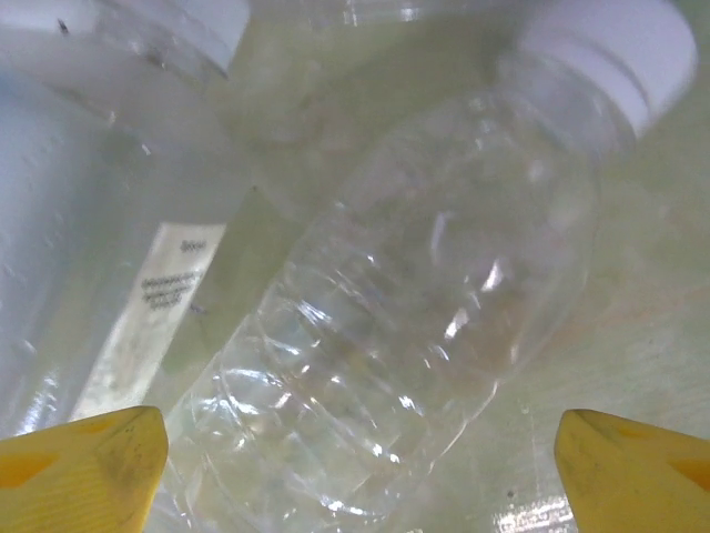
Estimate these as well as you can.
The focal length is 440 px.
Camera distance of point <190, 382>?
14.2 cm

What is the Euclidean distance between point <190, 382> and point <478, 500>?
9.8 cm

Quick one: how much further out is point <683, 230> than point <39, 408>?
2.1 cm

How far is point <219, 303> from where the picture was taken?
13.8 cm

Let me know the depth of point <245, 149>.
13.3 cm

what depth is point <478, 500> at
13.1 cm

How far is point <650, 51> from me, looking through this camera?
11.4 cm

